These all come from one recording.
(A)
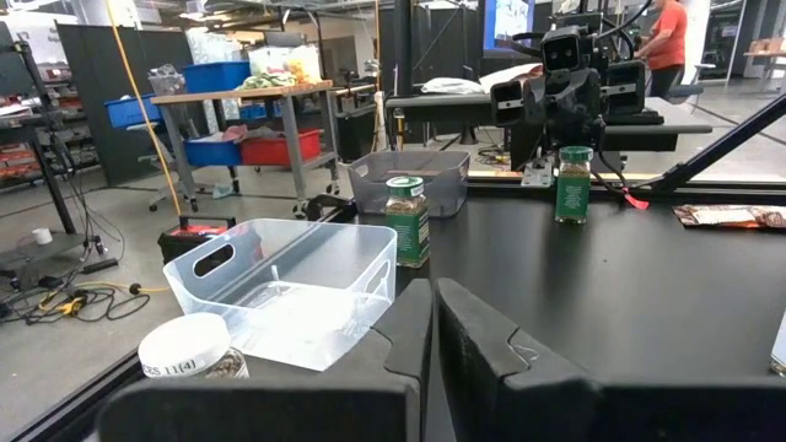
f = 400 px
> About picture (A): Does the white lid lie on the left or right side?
left
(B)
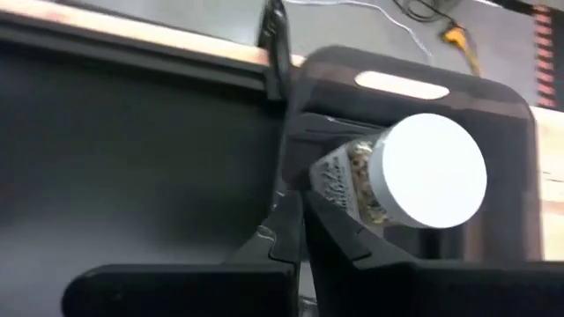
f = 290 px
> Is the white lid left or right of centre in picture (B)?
right
